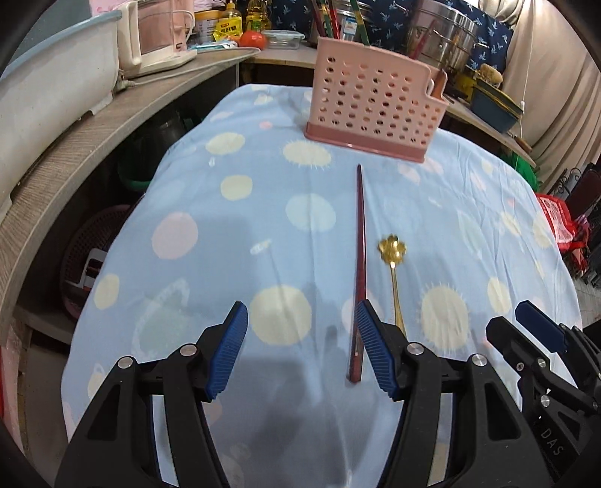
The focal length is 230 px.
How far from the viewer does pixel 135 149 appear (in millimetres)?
415

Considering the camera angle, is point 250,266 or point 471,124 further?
point 471,124

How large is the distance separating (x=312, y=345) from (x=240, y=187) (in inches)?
6.42

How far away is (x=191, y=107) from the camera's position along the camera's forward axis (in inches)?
19.90

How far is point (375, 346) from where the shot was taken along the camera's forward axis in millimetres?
89

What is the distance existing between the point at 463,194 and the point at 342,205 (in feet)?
0.668

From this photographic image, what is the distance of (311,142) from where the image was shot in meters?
0.288

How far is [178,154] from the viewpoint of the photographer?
0.253 metres

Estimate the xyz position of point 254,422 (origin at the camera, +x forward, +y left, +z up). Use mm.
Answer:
(113, 30, -114)

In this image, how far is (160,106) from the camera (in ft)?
0.809

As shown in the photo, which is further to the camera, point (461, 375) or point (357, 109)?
point (357, 109)

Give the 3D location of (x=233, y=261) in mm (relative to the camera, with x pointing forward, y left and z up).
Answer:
(179, 54, -14)

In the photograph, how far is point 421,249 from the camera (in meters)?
0.207

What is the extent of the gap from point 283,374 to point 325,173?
0.206 metres

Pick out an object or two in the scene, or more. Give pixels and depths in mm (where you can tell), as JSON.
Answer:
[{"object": "dark red chopstick", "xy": [360, 263], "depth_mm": 191}, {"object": "blue spotted cloth", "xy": [225, 210], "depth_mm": 207}, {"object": "grey counter", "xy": [94, 150]}, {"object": "pink perforated utensil holder", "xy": [376, 105], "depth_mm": 239}, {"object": "gold spoon", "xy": [393, 259], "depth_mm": 197}]

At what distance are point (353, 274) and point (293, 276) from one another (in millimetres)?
49

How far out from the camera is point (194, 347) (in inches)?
2.91

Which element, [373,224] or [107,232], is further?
[107,232]
